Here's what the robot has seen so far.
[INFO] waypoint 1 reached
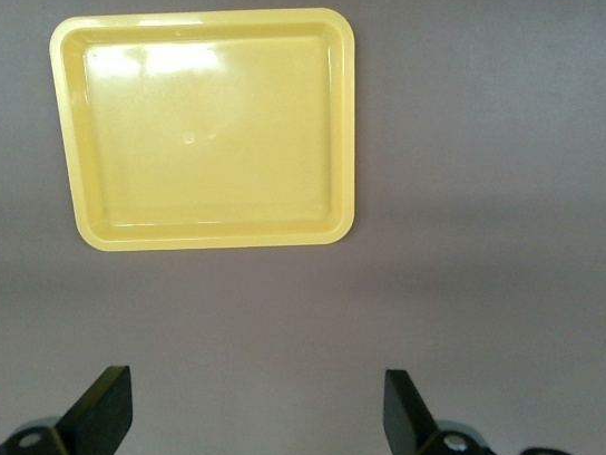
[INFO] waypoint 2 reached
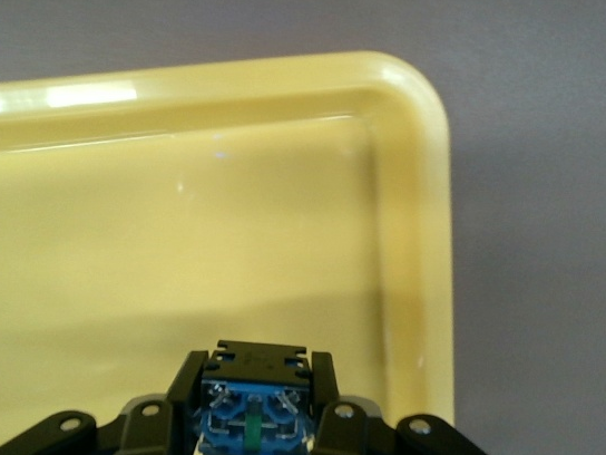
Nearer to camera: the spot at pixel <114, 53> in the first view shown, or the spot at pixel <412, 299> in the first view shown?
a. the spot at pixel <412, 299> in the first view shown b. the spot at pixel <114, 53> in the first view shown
b. the spot at pixel <114, 53> in the first view shown
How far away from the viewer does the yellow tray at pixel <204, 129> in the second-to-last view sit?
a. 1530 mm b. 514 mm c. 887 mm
b. 514 mm
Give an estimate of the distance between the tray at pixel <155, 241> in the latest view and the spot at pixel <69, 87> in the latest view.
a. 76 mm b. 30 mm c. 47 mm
a. 76 mm
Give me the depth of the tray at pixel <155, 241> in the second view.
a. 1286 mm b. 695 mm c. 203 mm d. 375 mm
c. 203 mm
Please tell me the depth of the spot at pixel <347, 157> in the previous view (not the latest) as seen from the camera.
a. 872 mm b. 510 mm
b. 510 mm
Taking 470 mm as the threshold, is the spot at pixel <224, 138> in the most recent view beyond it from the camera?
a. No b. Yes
a. No
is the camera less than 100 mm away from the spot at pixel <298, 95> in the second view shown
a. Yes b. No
b. No
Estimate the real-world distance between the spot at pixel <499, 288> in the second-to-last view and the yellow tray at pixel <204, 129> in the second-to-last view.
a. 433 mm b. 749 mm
a. 433 mm
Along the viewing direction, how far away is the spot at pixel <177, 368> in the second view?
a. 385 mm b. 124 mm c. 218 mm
c. 218 mm
